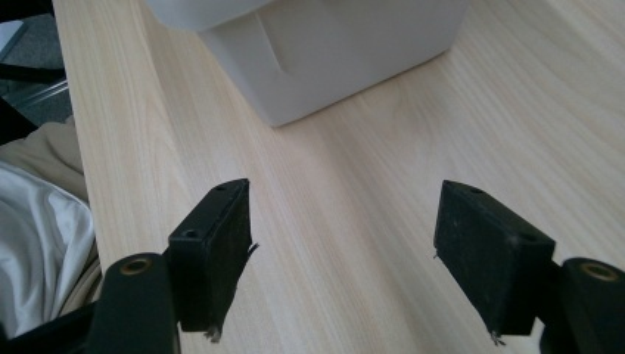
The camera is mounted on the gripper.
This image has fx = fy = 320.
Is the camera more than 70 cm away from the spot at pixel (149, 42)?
nope
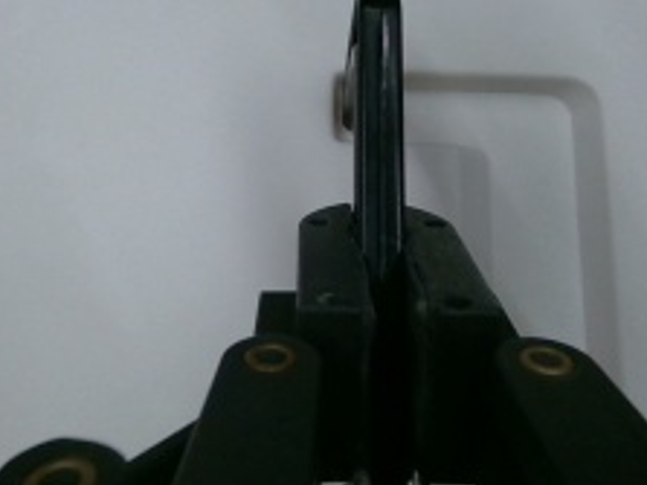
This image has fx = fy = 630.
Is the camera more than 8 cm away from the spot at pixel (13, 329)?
yep
